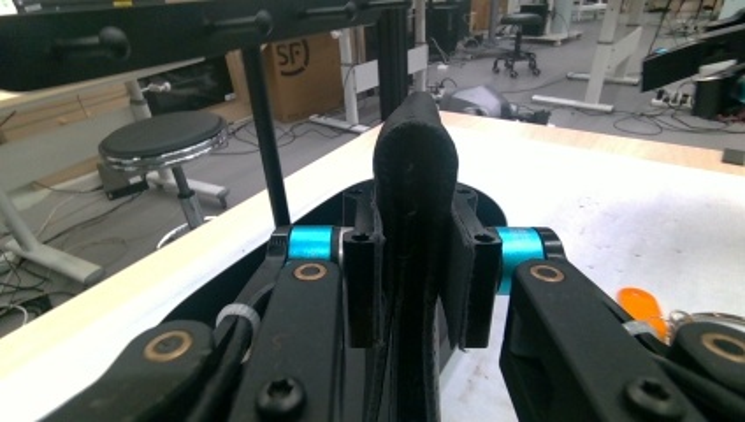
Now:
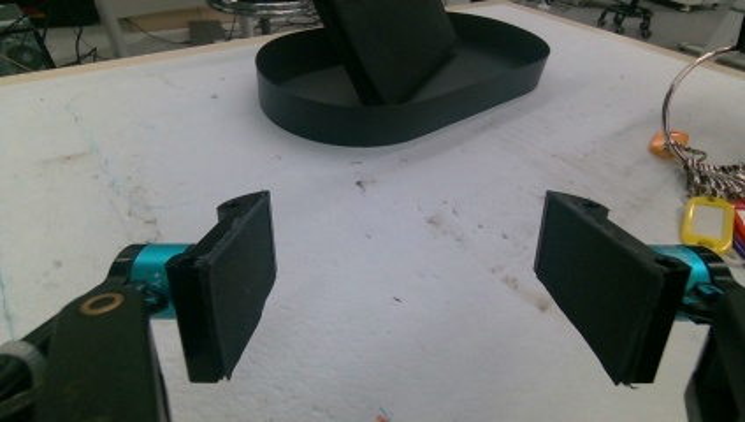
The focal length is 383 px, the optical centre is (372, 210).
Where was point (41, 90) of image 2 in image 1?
out of view
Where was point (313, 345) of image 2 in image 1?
out of view
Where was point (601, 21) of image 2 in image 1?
[496, 69]
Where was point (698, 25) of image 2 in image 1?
[575, 54]
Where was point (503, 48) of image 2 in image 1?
hidden
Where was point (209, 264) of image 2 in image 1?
on the gripper
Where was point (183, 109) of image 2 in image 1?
out of view
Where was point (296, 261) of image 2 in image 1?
out of view
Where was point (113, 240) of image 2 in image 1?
out of view
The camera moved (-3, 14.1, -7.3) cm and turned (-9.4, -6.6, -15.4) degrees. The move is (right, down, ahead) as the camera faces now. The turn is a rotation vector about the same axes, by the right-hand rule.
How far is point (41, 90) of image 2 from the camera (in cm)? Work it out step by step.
In image 1: out of view, so can't triangulate
Depth ≈ 29.0 cm
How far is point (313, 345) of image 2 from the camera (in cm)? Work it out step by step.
In image 1: out of view, so can't triangulate
Depth ≈ 15.3 cm
